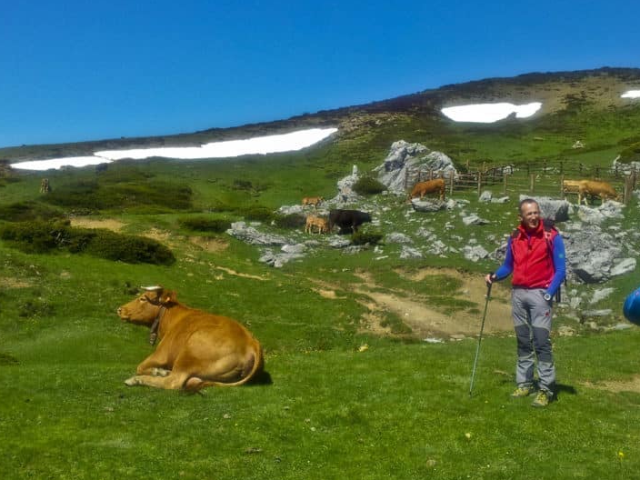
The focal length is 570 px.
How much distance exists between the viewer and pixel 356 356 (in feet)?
48.2

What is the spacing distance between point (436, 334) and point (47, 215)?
29.5 meters

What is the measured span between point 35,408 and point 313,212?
3607 cm

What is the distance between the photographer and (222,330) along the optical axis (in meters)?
10.9

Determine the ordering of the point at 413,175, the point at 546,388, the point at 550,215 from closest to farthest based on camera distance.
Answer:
the point at 546,388 → the point at 550,215 → the point at 413,175

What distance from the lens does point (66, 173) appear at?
72616mm

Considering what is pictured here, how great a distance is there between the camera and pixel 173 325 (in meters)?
11.7

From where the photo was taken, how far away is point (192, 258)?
99.0ft

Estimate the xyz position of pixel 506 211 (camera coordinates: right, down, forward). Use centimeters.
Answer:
(1219, -190, 3718)

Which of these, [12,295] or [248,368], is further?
[12,295]

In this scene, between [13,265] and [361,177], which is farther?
[361,177]

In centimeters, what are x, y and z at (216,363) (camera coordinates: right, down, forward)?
(-192, 228, 1070)

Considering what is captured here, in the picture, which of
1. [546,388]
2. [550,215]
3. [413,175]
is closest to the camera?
[546,388]

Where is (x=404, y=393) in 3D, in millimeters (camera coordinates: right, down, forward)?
(1566, 2843, 10838)

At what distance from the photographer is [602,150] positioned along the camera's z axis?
223 ft

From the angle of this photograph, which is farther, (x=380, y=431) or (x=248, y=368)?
(x=248, y=368)

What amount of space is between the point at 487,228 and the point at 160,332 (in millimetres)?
25823

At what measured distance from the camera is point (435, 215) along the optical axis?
38939mm

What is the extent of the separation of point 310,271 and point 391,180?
2558cm

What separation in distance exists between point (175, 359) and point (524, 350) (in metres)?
6.45

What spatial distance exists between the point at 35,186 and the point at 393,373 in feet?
178

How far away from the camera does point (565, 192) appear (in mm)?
41556

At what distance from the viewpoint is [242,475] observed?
290 inches
